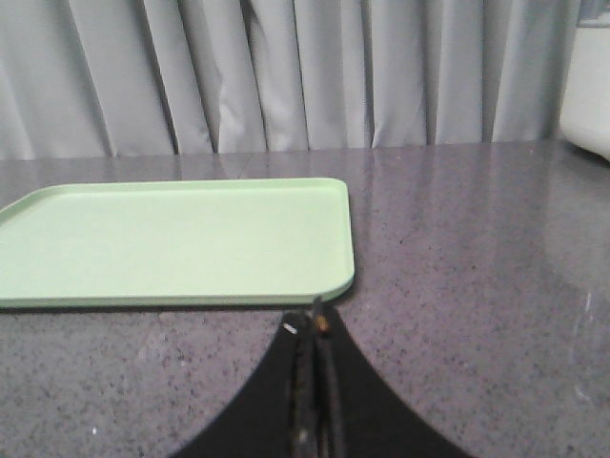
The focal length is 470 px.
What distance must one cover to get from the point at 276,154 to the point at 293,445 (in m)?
0.691

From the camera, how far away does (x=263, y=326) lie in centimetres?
31.0

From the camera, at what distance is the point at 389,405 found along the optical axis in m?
0.073

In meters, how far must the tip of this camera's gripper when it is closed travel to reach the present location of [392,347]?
0.180

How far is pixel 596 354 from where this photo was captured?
268mm

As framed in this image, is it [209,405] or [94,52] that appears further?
[94,52]

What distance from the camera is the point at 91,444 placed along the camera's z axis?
0.752 feet

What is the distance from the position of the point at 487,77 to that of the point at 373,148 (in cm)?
19.6

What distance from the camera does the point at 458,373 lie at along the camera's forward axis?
260mm

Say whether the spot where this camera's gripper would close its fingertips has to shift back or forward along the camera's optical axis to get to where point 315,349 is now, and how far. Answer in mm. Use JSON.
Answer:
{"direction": "back", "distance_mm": 24}

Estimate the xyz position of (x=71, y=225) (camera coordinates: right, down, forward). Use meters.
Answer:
(-0.237, 0.008, 0.488)

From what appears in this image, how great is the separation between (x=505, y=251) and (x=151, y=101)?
0.585 metres

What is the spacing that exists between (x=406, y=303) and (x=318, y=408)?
0.243 m

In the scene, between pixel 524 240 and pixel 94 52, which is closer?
pixel 524 240

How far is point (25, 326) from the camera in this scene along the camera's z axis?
1.067 ft

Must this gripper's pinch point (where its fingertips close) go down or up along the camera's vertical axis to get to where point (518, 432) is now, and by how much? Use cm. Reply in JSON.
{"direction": "down", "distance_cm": 6.8}

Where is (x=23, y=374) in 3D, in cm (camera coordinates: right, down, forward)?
(-16.4, 9.2, 27.8)

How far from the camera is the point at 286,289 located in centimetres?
34.8

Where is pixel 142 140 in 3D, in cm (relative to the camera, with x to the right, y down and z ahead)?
(-26.2, -12.7, 77.5)

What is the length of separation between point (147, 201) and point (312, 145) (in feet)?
0.982

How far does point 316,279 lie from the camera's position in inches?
14.12

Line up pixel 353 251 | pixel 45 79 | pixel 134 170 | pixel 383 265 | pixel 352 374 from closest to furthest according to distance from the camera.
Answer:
pixel 352 374
pixel 383 265
pixel 353 251
pixel 134 170
pixel 45 79

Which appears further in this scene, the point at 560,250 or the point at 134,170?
the point at 134,170

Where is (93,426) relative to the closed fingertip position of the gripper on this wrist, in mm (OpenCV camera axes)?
(-108, 73, 122)

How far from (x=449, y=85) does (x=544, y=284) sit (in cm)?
44.0

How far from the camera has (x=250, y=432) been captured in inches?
2.62

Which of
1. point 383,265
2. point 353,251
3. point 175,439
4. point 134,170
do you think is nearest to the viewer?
point 175,439
